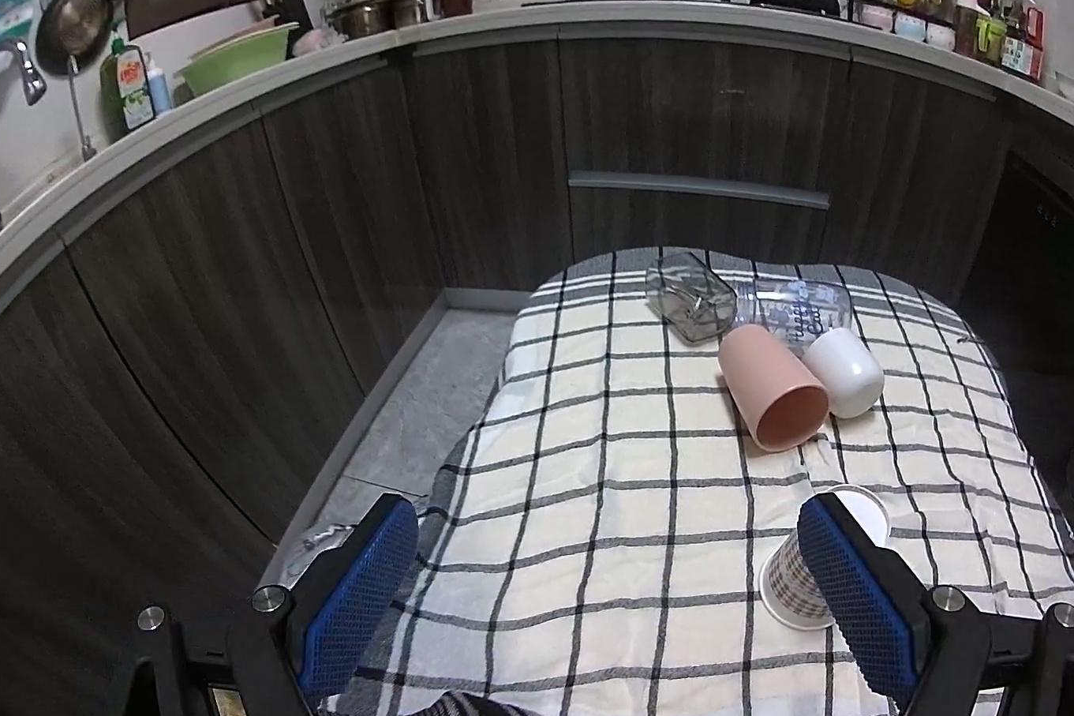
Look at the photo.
How much jaw opening does the pink cup at (760, 387) require? Use a full sentence. -> The width across the pink cup at (760, 387) works out to 6.6 cm.
Please report the distance between the lens and the pink cup at (760, 387). Use a full sentence. -> In this image, the depth of the pink cup at (760, 387) is roughly 38.0 cm.
Is the cloth at (606, 530) farther from the camera than the white cup at (839, 359), or is it the other way around? Use a full sentence. -> Checking the cloth at (606, 530) against the white cup at (839, 359), the farther from the camera turns out to be the white cup.
